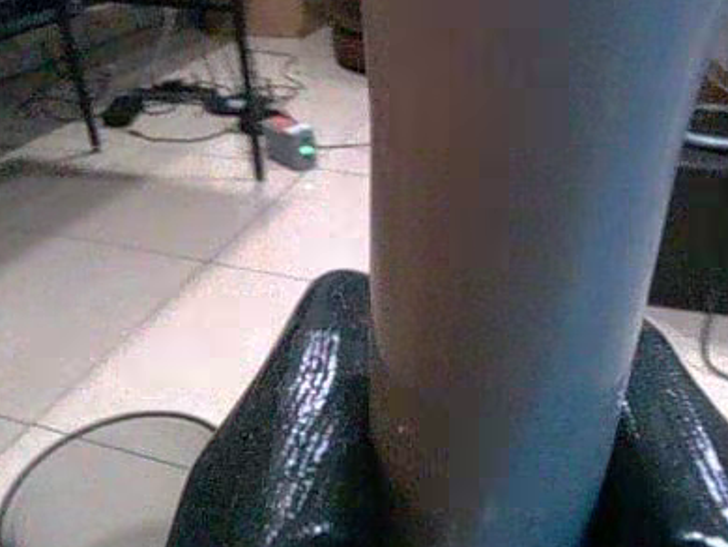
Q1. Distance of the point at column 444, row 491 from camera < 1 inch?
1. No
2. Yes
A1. 1

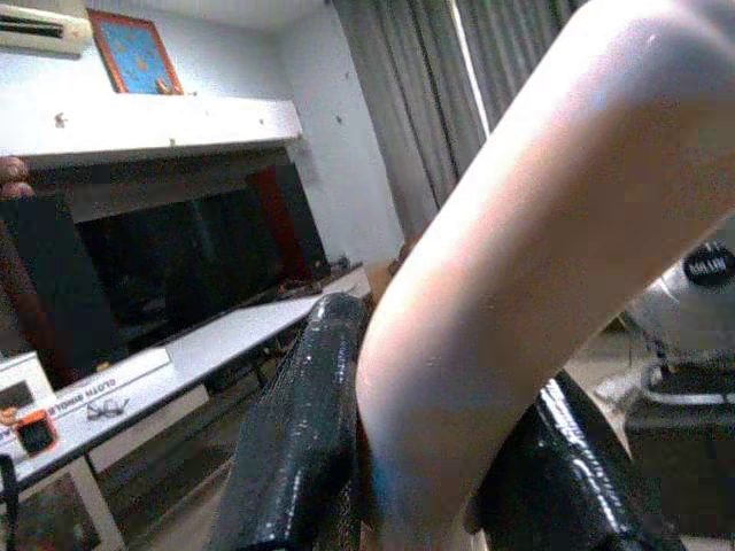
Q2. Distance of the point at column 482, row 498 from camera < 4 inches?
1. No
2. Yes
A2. 2

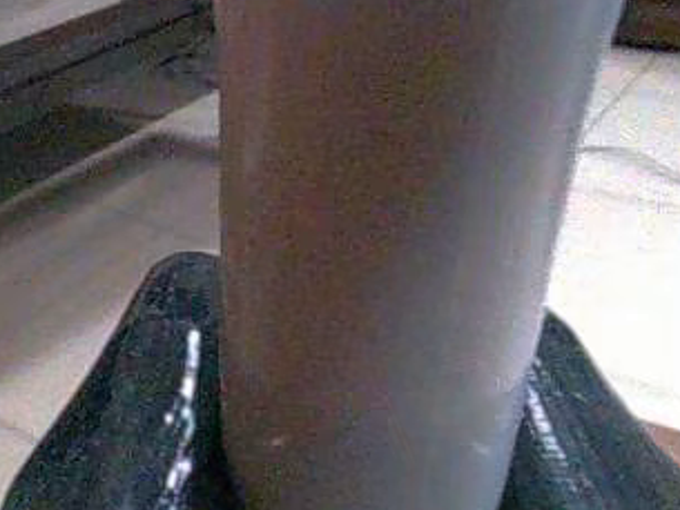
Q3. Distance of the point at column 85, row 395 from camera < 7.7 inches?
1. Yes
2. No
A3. 1

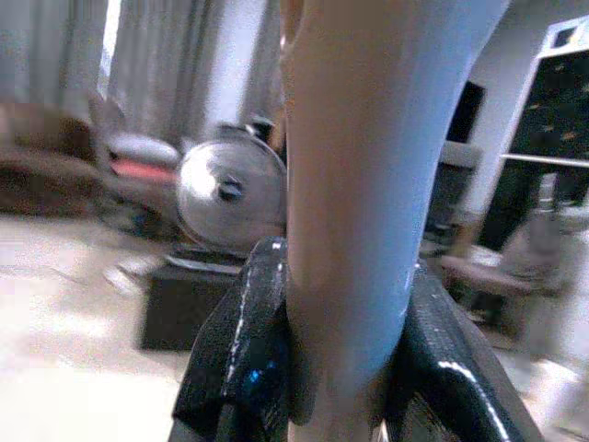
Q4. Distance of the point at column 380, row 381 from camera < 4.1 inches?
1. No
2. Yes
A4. 2

